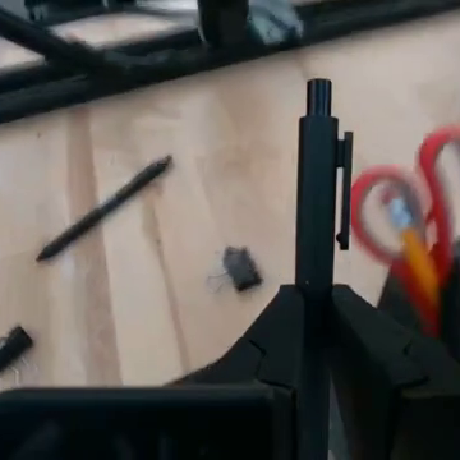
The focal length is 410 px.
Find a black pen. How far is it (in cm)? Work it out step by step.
Pixel: (157, 168)
Opposite edges: (37, 261), (170, 157)
Size in pixels = √((170 − 37)² + (261 − 157)²) = 169 px
Physical size ≈ 14.6 cm
Distance = focal length × physical size ÷ size in pixels = 410 × 14.6 ÷ 169 = 35.4 cm
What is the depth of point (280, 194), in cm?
36.6
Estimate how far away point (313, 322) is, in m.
0.10
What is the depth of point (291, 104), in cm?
43.5
